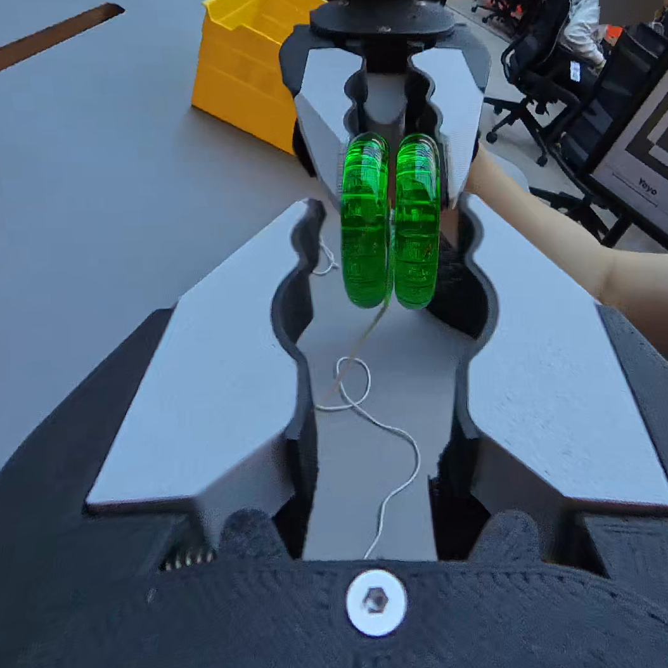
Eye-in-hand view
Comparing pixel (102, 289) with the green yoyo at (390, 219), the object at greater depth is pixel (102, 289).
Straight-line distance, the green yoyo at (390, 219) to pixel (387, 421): 9 inches.
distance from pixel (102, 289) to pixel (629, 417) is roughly 13 inches
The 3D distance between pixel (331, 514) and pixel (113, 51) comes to 19 inches.
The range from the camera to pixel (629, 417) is 3 inches.
